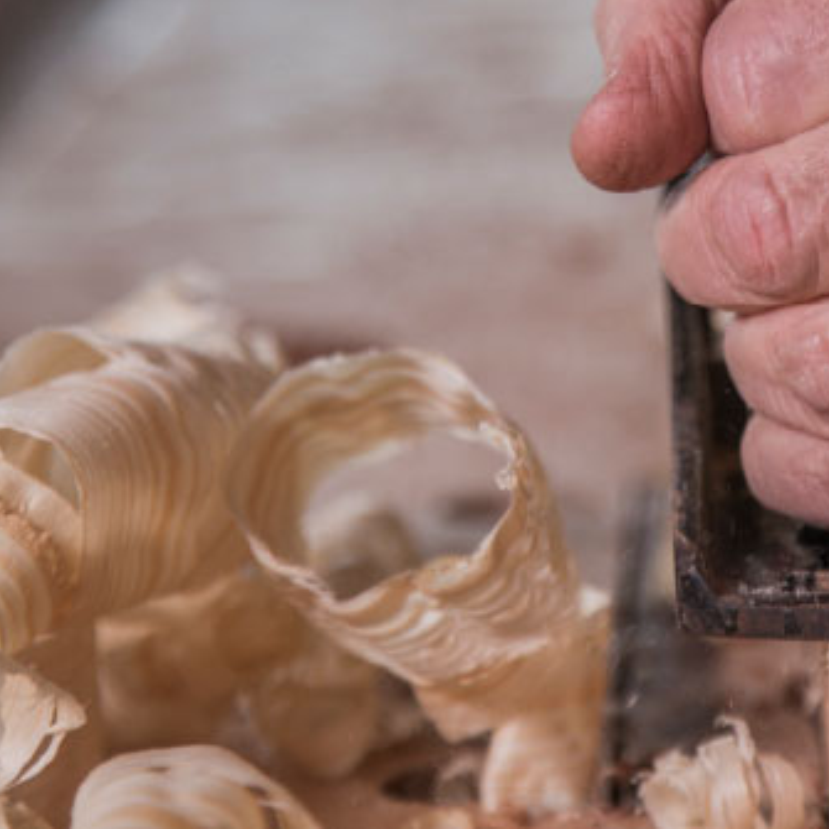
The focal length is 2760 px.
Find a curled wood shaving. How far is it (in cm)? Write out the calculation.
Pixel: (436, 607)
Edges: (293, 374), (590, 790)
Size in pixels = sqrt((590 - 293)**2 + (790 - 374)**2) = 511 px
True size ~ 6.6 cm
Distance = focal length * true size / size in pixels = 2760 * 6.6 / 511 = 35.6 cm
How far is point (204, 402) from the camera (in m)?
0.357
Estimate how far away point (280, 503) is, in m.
0.358
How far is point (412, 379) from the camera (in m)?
0.360
